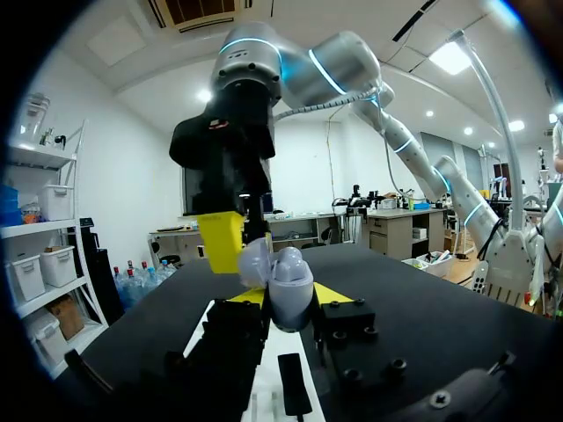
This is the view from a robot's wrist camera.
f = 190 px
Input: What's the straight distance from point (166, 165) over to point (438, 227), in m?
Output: 4.204
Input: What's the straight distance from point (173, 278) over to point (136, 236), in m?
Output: 2.104
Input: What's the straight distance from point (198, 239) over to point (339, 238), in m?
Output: 2.107
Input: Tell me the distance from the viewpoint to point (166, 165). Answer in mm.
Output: 2615
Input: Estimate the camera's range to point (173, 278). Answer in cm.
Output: 45.1
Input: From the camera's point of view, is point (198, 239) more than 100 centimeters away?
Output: Yep.
